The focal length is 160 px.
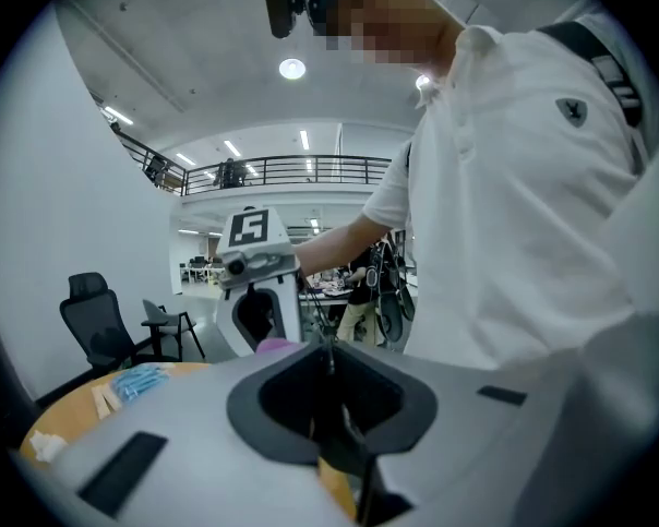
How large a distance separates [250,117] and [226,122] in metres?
0.711

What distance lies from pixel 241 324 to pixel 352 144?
4.629 meters

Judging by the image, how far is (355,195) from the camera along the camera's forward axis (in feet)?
12.139

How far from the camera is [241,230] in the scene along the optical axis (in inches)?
7.34

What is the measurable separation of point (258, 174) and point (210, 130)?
2.019 m

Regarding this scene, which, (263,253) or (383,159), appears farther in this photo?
(383,159)

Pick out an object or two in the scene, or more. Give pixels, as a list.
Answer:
- dark chest emblem (572, 111)

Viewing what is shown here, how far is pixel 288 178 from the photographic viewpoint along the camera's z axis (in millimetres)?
3801

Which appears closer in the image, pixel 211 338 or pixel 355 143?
pixel 211 338

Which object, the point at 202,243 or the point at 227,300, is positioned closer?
the point at 227,300

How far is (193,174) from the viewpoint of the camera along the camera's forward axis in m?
3.471

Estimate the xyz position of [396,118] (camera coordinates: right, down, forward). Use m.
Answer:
(1.670, -3.581, 3.098)

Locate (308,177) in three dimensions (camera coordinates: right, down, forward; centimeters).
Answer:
(-52.4, -213.6, 376.8)

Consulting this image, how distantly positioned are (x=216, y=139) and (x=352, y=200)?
4434 millimetres

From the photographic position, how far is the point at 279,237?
181 millimetres

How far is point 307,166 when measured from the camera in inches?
147.66

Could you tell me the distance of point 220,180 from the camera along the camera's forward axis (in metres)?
3.588

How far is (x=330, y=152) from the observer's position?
13.985 ft
